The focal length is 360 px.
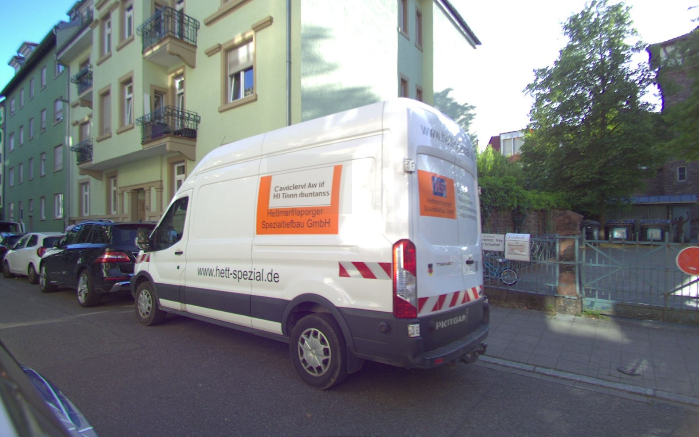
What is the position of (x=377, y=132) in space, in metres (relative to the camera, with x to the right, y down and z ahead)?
(0.30, -0.73, 3.25)

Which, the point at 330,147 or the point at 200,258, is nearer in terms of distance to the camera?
the point at 330,147

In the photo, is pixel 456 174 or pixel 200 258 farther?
pixel 200 258

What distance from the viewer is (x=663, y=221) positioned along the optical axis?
64.6ft

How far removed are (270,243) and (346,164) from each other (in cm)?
121

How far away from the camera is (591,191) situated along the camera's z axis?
64.4ft

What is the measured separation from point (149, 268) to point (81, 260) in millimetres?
2727

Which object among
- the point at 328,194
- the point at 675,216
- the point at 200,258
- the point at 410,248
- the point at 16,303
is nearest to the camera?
the point at 410,248

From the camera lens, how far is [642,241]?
541 cm

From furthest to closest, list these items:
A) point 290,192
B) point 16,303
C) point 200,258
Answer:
point 16,303 > point 200,258 > point 290,192

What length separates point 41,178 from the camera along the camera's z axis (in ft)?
83.1

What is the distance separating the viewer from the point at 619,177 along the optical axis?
19.0 metres

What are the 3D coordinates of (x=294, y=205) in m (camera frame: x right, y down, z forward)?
(-0.51, -0.11, 3.75)

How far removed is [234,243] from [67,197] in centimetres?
2228

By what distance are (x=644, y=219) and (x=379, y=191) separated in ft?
90.7

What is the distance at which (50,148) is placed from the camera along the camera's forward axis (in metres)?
24.0

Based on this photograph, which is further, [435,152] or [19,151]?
[19,151]

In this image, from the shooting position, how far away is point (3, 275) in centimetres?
1179

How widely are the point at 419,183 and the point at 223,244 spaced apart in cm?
257

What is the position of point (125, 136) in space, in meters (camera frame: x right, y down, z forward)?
(-8.67, -3.12, 14.39)

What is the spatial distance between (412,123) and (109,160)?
16.2 metres

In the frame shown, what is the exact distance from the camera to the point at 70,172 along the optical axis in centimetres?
2139

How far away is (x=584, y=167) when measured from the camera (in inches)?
776
